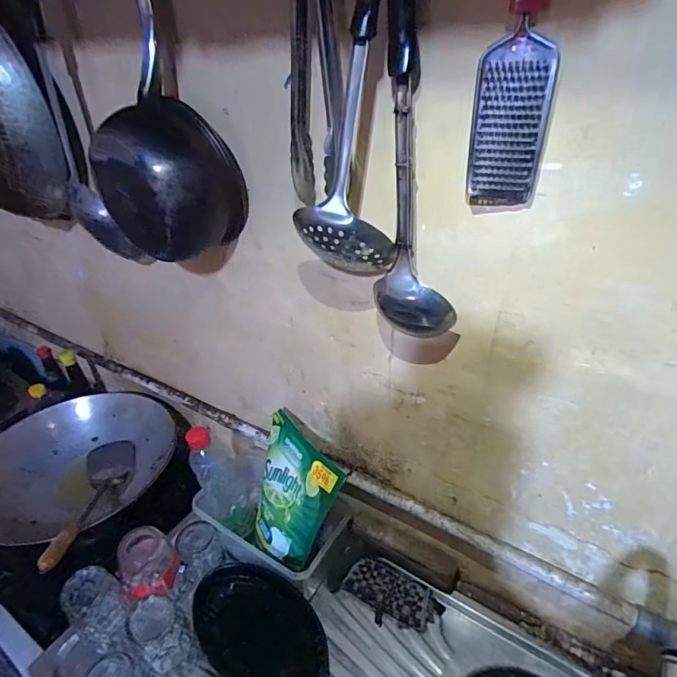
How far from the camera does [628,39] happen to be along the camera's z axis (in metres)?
0.32

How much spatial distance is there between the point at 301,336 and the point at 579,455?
0.37m

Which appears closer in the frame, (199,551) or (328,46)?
(328,46)

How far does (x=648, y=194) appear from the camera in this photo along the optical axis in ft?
1.16

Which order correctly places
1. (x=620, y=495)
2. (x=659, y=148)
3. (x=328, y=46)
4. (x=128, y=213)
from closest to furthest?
(x=659, y=148) → (x=328, y=46) → (x=620, y=495) → (x=128, y=213)

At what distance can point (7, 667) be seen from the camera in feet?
3.05

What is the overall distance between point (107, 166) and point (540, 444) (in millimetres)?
582

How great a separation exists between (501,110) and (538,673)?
68.7cm

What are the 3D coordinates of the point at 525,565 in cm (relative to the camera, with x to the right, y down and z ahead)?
(23.6, 28.8, 57.9)

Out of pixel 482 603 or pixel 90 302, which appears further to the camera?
pixel 90 302

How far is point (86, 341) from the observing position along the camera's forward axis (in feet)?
3.71

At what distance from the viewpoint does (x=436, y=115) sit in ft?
1.37

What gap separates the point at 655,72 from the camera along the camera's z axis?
0.32 meters

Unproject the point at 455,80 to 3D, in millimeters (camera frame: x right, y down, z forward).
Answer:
(98, -217, 398)

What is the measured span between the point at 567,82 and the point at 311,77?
0.753 feet

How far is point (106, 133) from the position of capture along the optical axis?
1.651 ft

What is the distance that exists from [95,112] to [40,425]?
2.091ft

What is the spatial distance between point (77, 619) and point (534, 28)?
810 mm

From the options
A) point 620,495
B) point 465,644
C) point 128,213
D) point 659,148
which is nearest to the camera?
point 659,148

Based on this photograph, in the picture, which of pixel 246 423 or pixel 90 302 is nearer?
pixel 246 423

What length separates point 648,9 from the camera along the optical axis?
0.31m

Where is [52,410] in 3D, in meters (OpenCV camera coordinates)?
(-0.604, 0.153, 0.941)

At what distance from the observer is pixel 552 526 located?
55.6 centimetres
